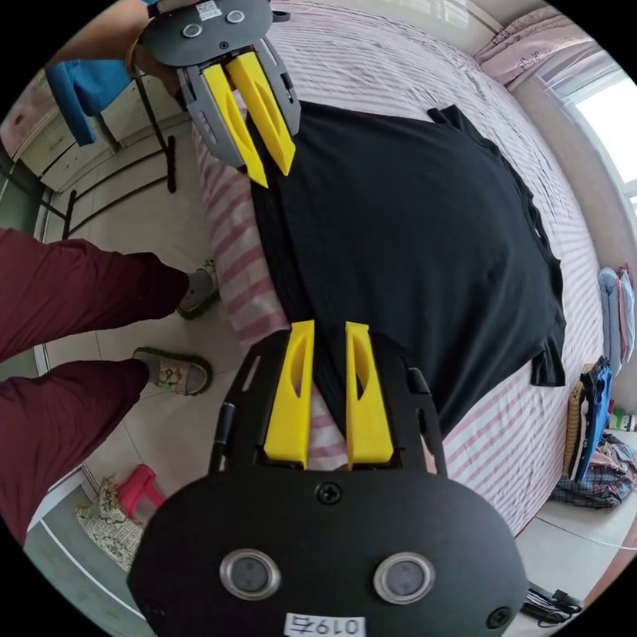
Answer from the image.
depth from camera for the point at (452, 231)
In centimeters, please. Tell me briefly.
That's 26.1cm.

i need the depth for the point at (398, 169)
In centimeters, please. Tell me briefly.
25.3cm from the camera.

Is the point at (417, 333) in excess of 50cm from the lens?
No

